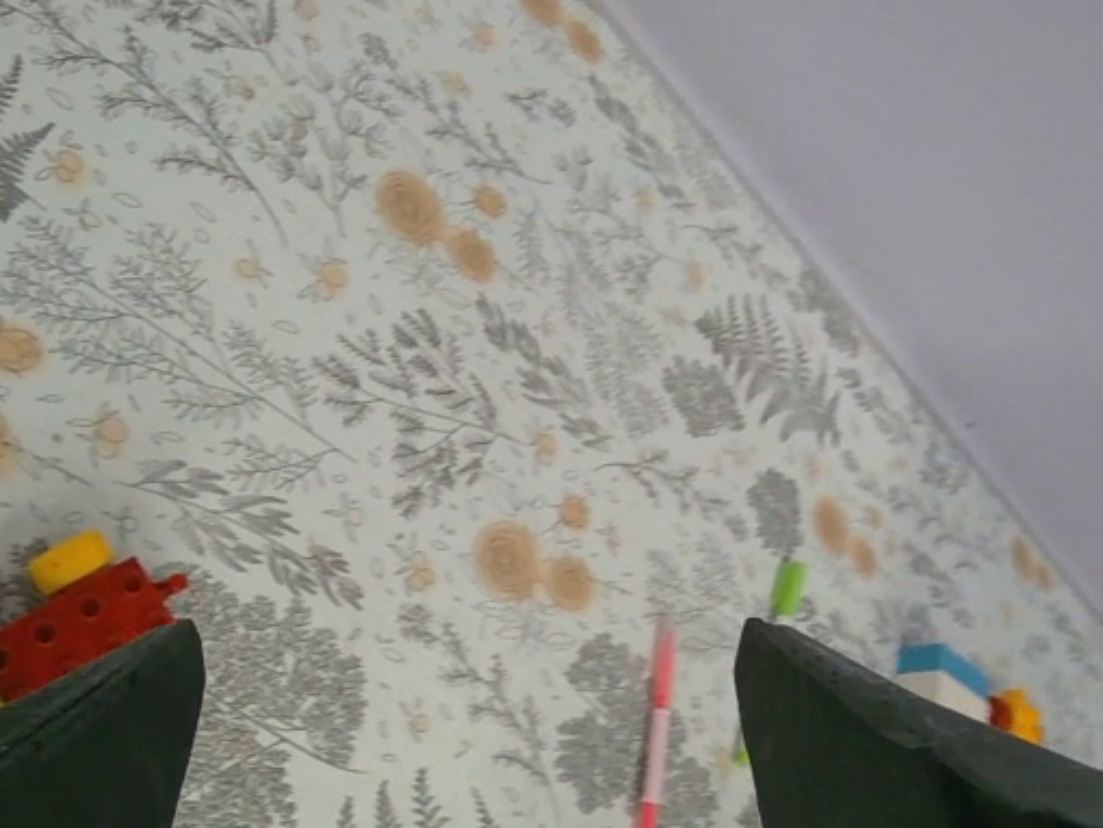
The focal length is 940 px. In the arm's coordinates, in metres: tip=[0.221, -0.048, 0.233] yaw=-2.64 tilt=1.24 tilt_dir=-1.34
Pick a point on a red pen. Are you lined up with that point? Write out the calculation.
Red pen: pixel (662, 638)
Where the gripper would land if lowered vertically: (89, 724)
Error right in the image ~ 0.294 m
Error up in the image ~ 0.059 m
Image right, in the arm's axes = (cos(yaw), sin(yaw)) = (cos(-2.64), sin(-2.64)) = (-0.877, -0.481)
Image up, in the arm's axes = (-sin(yaw), cos(yaw)) = (0.481, -0.877)
Move = error right * image right + error up * image up = 0.294 * (-0.877, -0.481) + 0.059 * (0.481, -0.877) = (-0.229, -0.193) m
Target = tip + move = (0.221, -0.048) + (-0.229, -0.193) = (-0.008, -0.241) m
Distance to move = sqrt((-0.229)**2 + (-0.193)**2) = 0.299 m
Lined up (within 0.02 m)? 0.299 >= 0.02, so no
